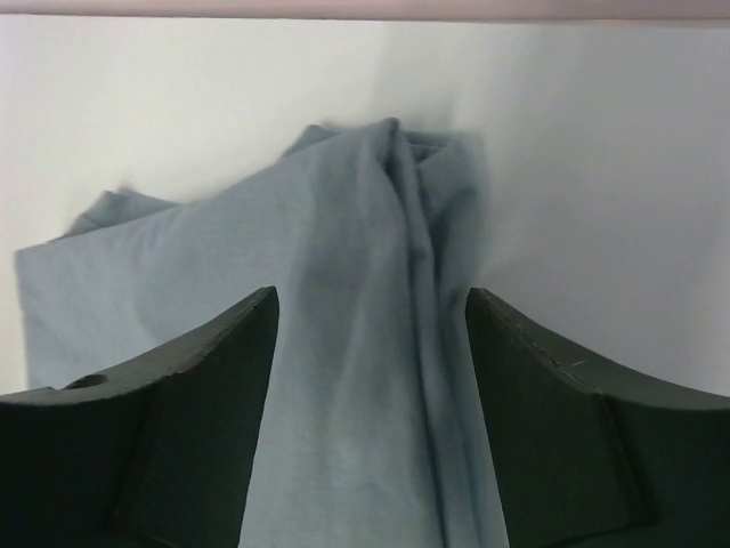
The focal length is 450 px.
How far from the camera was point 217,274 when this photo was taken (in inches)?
8.67

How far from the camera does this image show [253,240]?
0.687ft

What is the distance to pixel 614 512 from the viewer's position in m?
0.069

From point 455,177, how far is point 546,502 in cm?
12.4

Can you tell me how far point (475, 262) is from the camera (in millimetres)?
180

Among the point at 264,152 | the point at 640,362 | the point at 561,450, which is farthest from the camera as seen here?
the point at 264,152

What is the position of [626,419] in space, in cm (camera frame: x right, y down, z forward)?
(3.6, 2.0, 6.4)

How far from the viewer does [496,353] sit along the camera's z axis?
124 millimetres

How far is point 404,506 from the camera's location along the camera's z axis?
0.553 ft

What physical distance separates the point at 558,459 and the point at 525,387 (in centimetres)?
1.9

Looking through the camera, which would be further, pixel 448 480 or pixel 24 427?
pixel 448 480

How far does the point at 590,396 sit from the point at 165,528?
0.079 m

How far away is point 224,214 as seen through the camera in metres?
0.217

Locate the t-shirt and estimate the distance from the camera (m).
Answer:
[343, 378], 0.180 m

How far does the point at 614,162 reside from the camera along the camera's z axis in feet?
0.538

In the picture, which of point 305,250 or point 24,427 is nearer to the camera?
point 24,427

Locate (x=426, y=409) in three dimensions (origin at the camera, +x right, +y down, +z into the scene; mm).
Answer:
(19, 50, 169)
